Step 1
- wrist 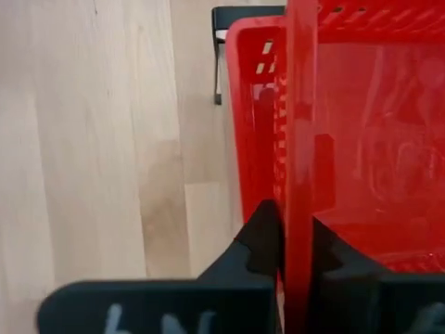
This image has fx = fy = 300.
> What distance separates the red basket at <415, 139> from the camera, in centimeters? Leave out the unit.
18.7
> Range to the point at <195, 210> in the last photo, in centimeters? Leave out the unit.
32.7
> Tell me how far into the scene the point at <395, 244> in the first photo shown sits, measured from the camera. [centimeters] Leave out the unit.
19.8
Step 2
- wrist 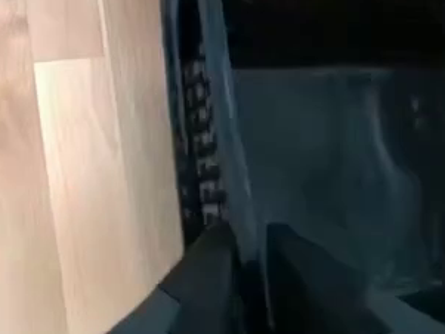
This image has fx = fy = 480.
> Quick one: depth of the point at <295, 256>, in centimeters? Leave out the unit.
8.8
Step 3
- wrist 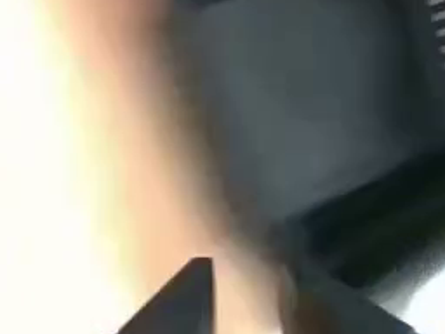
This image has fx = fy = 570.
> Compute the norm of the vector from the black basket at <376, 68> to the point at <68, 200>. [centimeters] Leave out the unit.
23.2
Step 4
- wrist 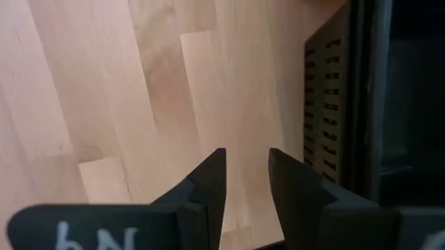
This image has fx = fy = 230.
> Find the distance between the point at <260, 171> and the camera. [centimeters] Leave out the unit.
30.9
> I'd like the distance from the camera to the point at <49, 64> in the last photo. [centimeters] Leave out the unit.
23.3
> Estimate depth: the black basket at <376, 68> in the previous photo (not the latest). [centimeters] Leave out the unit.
40.7
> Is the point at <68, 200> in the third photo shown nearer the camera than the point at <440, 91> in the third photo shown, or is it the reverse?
point at <68, 200> in the third photo shown
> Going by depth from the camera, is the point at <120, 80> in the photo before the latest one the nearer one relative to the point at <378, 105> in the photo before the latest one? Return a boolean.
true
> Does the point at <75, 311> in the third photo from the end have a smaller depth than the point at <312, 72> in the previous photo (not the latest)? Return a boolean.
true
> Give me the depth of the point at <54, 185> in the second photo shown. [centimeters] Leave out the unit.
30.3
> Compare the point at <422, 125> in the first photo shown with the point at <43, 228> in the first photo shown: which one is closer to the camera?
point at <422, 125> in the first photo shown
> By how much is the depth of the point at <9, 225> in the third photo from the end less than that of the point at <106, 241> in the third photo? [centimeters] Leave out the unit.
5.4
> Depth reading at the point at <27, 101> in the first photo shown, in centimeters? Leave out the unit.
31.5
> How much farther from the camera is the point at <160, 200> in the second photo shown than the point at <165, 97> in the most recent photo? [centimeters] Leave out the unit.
5.4
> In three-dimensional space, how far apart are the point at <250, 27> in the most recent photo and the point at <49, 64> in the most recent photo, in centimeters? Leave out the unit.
22.9
